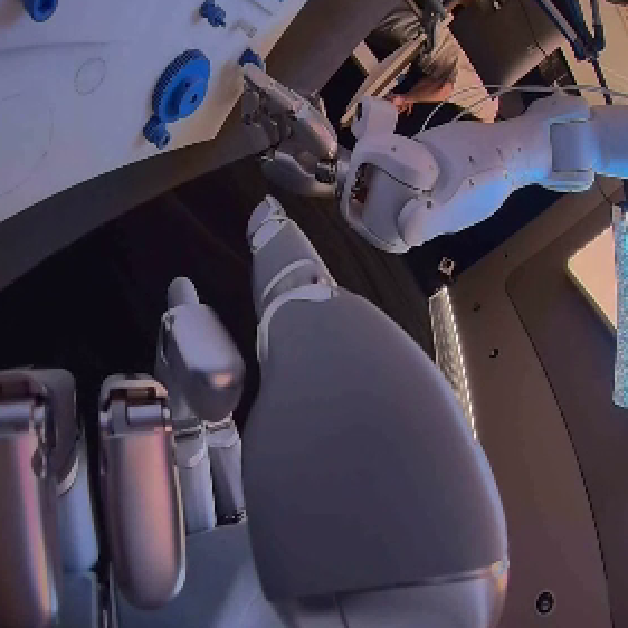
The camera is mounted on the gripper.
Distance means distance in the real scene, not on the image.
[INFO] spatial distance point (434, 264) to point (21, 173): 2.8 metres.
[INFO] spatial distance point (436, 289) to point (448, 334): 0.5 metres.
[INFO] spatial distance point (470, 372) to point (70, 65): 2.2 metres.
[INFO] point (434, 264) z-depth: 2.6 metres.
[INFO] point (94, 162)/point (70, 65) farther from lens: Point (94, 162).
[INFO] camera depth of point (448, 334): 2.3 metres.
[INFO] point (436, 289) camera depth: 2.7 metres.
[INFO] point (470, 372) depth (from camera): 1.9 metres.
